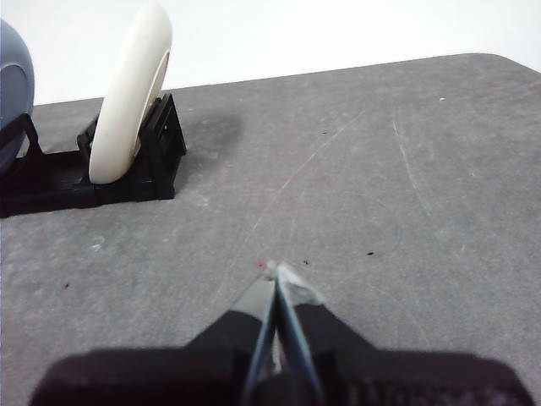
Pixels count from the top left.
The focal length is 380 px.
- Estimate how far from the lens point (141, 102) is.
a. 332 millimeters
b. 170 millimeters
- a
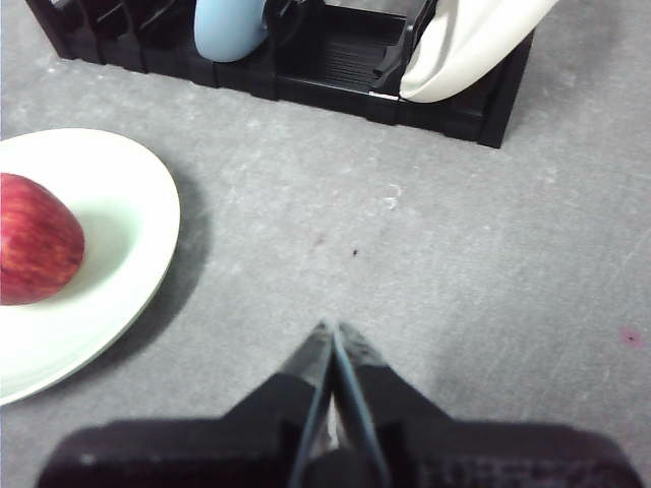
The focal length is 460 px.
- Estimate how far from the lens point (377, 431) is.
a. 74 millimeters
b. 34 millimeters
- a
